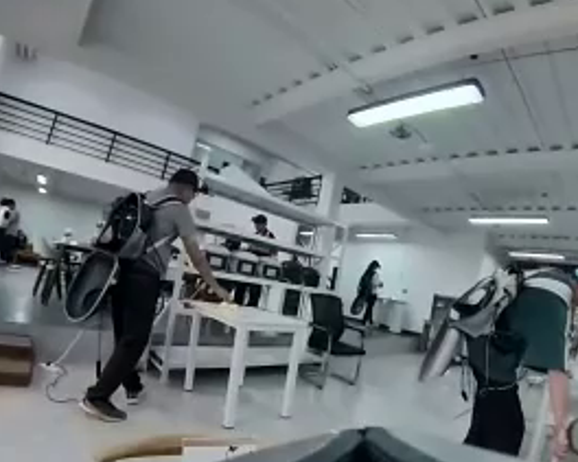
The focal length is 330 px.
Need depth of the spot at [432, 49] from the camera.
205 centimeters, roughly.
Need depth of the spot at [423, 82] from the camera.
261 centimeters, roughly.
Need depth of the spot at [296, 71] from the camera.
297 centimeters, roughly.
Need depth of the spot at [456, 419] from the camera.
258 centimeters, roughly.
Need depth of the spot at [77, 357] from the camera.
275 centimeters, roughly.
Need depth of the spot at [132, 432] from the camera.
175 centimeters, roughly.
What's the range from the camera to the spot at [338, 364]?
It's 417 centimeters away.
